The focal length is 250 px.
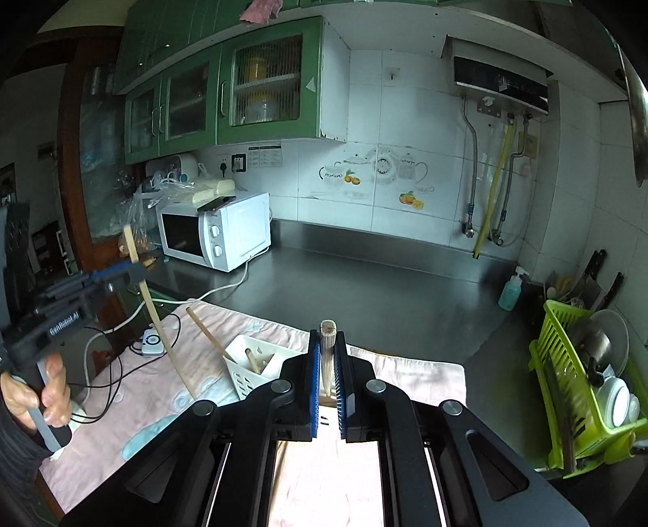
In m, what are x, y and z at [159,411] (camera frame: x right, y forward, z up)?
(-0.323, 0.360, -0.268)

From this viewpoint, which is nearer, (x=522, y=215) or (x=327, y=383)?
(x=327, y=383)

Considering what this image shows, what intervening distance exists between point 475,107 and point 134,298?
1.653 metres

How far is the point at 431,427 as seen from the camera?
6.5 cm

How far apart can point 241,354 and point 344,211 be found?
779 mm

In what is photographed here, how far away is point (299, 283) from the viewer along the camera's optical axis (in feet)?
2.787

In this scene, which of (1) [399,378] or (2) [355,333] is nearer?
(1) [399,378]

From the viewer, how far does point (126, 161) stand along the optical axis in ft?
2.930

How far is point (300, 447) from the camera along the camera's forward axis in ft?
1.137

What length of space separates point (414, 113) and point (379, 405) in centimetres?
97.4

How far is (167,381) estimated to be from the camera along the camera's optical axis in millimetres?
430

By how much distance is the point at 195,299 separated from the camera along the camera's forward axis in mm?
711

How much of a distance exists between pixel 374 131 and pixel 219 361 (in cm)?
91.2

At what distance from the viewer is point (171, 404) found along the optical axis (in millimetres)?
383

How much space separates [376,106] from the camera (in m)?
0.767

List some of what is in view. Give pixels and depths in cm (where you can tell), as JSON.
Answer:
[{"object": "bench", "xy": [364, 275], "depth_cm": 92.4}, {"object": "white utensil holder", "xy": [251, 360]}]

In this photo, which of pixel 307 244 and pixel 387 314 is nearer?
pixel 387 314

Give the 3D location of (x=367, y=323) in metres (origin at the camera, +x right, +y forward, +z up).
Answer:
(0.121, 0.676, -0.132)
